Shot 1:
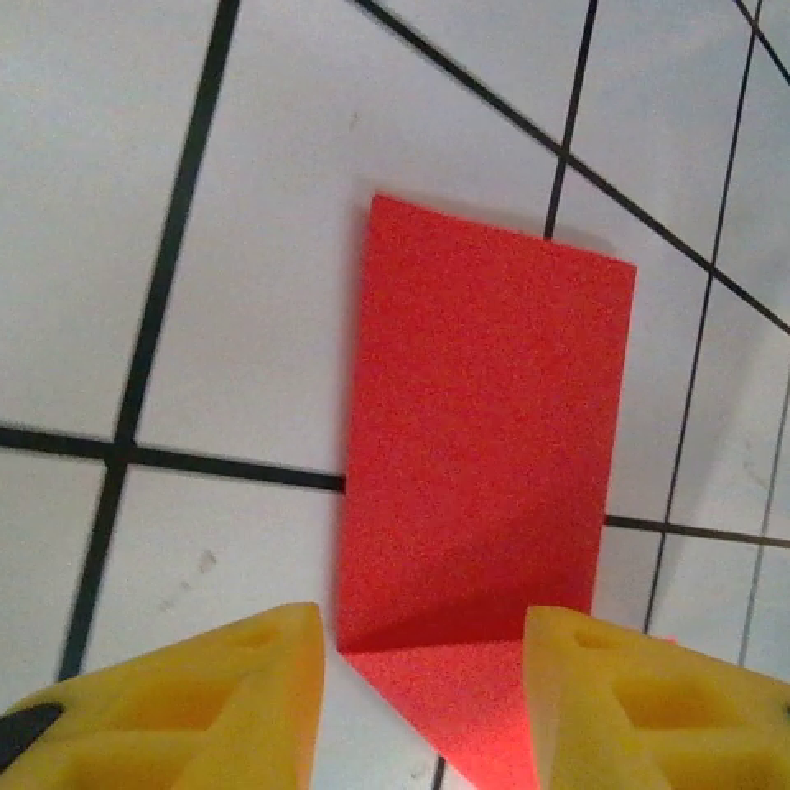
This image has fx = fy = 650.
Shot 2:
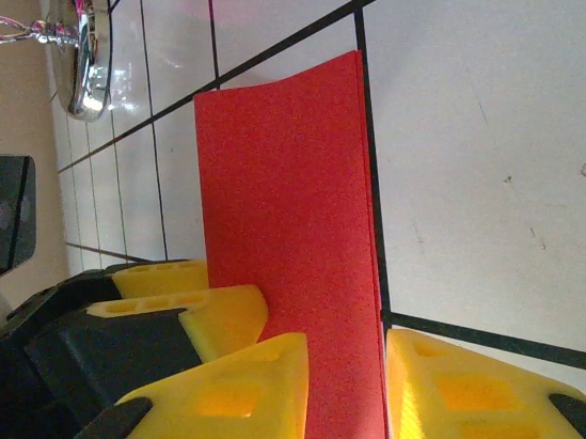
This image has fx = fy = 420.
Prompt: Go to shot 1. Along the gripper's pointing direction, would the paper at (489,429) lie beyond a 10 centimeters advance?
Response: Nope.

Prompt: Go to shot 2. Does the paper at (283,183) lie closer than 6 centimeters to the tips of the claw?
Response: Nope.

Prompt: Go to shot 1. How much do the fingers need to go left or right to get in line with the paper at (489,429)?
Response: Right: 2 centimeters.

